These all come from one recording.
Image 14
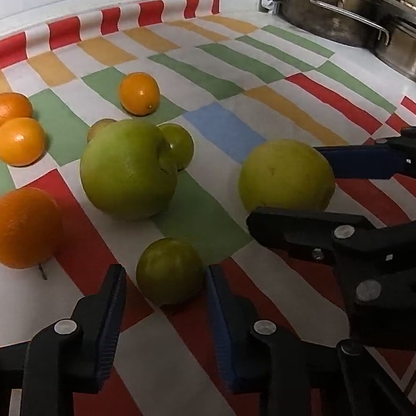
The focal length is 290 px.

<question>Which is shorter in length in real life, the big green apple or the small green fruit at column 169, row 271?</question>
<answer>small green fruit</answer>
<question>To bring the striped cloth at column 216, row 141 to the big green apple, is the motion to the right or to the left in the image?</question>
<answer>left</answer>
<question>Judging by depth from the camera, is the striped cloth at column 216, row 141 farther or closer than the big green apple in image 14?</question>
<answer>farther</answer>
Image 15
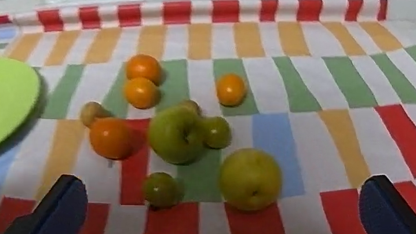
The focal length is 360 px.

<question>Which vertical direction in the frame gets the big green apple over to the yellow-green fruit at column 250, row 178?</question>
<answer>down</answer>
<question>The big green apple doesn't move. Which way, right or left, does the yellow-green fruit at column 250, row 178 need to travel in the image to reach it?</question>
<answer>left</answer>
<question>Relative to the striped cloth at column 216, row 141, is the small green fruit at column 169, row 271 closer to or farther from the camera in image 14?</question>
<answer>closer</answer>
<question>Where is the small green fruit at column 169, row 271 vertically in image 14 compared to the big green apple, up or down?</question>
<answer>down</answer>
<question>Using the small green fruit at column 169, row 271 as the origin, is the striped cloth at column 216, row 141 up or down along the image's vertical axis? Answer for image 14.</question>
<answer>up</answer>
